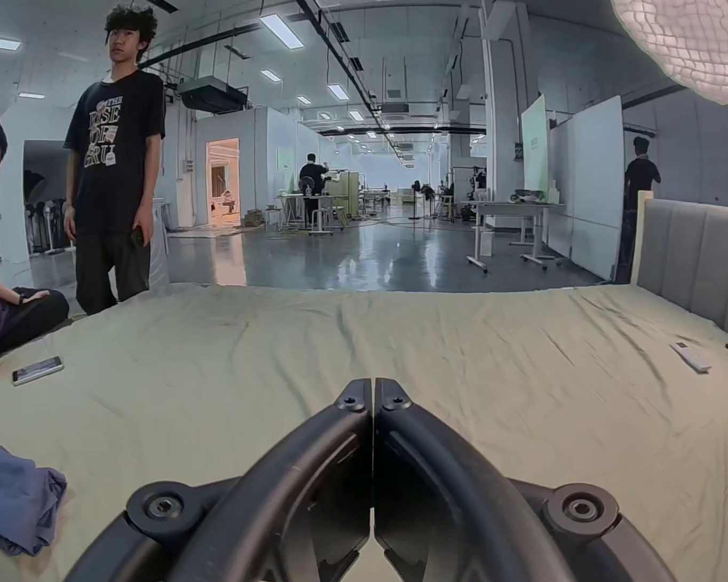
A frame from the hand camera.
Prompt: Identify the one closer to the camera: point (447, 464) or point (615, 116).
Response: Point (447, 464)

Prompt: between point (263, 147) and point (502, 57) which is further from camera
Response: Point (263, 147)

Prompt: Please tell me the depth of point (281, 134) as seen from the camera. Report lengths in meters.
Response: 6.58 m

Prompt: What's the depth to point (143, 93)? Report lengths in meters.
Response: 0.80 m

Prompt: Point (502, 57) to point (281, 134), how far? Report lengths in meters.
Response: 5.38 m

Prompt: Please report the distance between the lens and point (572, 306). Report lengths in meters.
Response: 0.82 m

